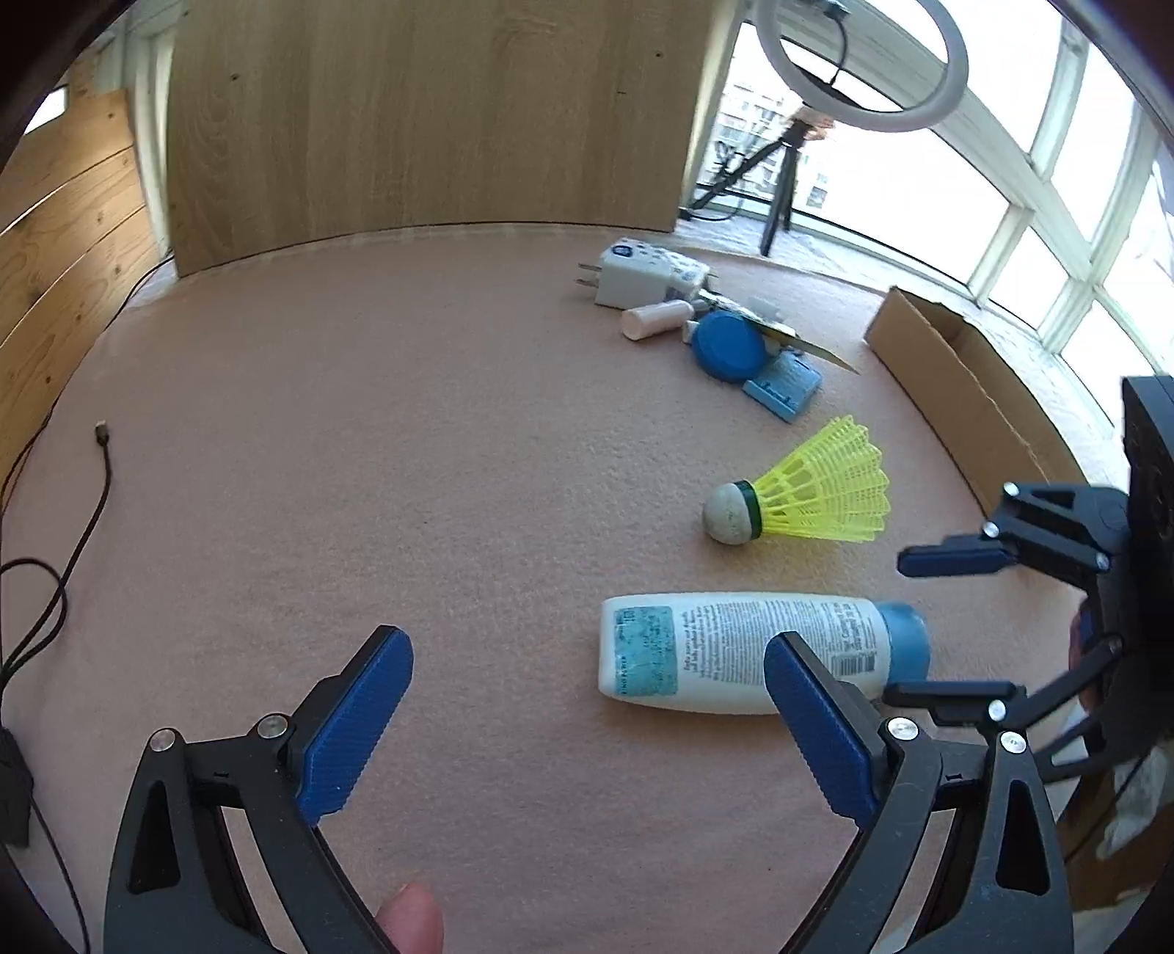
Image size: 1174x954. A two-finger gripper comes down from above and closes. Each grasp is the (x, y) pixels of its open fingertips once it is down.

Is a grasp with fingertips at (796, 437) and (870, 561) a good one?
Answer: Yes

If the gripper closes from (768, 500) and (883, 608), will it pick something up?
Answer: No

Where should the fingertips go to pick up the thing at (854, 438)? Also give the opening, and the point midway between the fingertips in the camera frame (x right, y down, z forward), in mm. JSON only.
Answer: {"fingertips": [[765, 452], [883, 550]], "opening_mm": 86, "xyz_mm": [126, 1, 219]}

